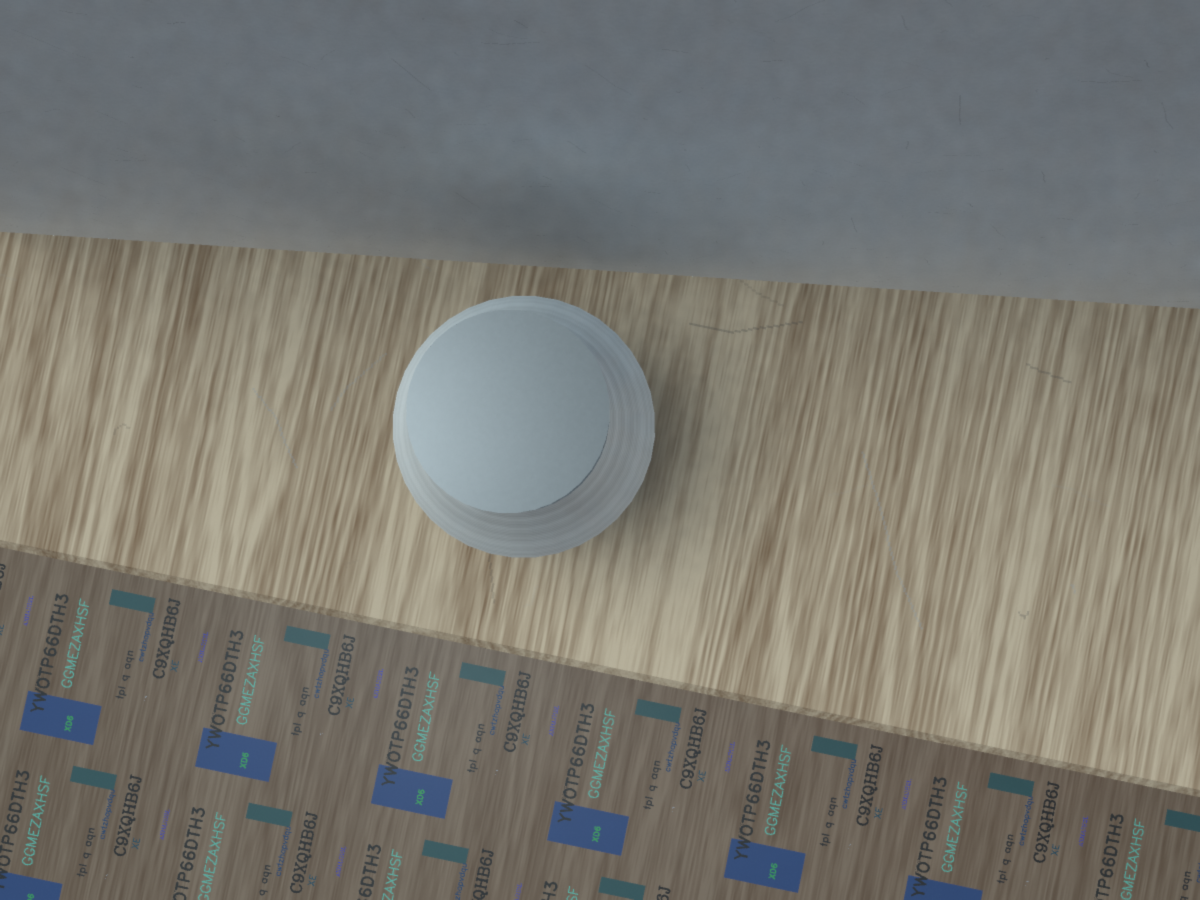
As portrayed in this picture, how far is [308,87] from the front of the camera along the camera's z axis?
18.9 cm

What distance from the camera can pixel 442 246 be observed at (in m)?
0.30

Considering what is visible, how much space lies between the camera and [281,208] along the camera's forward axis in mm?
274

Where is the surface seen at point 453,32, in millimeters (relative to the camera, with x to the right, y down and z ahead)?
(-18, -52, 162)

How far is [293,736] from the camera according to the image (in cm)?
125.9

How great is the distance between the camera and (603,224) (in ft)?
0.88

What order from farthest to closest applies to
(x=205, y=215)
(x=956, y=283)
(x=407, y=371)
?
(x=956, y=283) → (x=205, y=215) → (x=407, y=371)

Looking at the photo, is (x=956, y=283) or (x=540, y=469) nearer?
(x=540, y=469)

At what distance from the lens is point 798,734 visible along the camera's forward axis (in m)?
1.26

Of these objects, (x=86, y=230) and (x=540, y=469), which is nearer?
(x=540, y=469)

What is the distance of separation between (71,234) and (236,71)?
0.521 ft

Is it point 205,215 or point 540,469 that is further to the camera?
point 205,215

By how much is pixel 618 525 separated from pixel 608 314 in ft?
0.17

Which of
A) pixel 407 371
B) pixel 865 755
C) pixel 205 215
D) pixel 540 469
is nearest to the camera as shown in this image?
pixel 540 469

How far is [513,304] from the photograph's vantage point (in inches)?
8.92

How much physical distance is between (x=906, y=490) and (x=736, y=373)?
0.166 ft

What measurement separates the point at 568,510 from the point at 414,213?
0.09 metres

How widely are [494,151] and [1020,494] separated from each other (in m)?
0.17

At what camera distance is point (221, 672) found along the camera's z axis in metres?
1.26

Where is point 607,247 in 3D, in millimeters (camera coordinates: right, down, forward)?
(2, -45, 294)

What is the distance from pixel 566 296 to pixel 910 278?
83 mm

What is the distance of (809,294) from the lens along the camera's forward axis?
0.32 metres

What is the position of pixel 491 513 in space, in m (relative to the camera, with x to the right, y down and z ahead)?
(-0.018, 0.010, 0.213)
